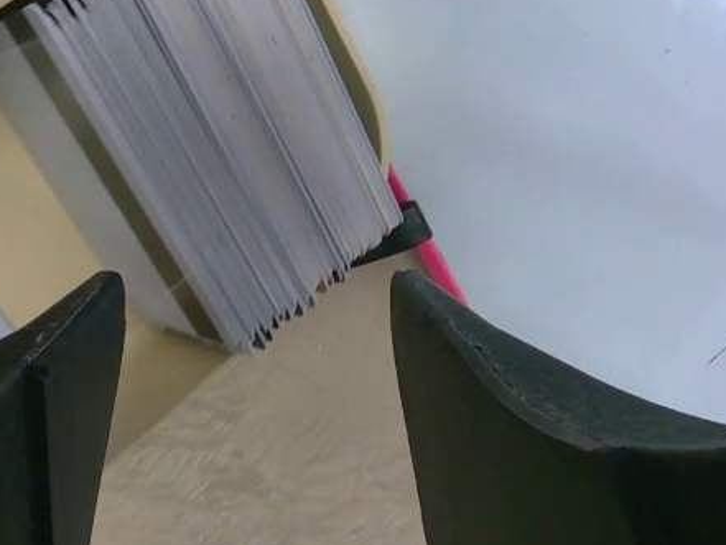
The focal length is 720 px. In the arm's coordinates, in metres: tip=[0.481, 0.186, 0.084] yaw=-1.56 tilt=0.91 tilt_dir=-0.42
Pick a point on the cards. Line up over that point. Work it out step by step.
Cards: pixel (211, 119)
Where the gripper would land: (230, 274)
Gap right in the picture: about -0.007 m
Gap up in the picture: about 0.035 m
Picture right, in the arm's axes = (cos(yaw), sin(yaw)) = (cos(-1.56), sin(-1.56)) = (0.011, -1.000)
Picture up, in the arm's axes = (-sin(yaw), cos(yaw)) = (1.000, 0.011)
Move = gap right * picture right + gap up * picture up = -0.007 * (0.011, -1.000) + 0.035 * (1.000, 0.011) = (0.035, 0.007) m
New position = tip + move = (0.481, 0.186) + (0.035, 0.007) = (0.516, 0.193) m
Distance to move = sqrt(0.035^2 + 0.007^2) = 0.036 m
Already lined up (within 0.02 m)? 0.036 >= 0.02, so no
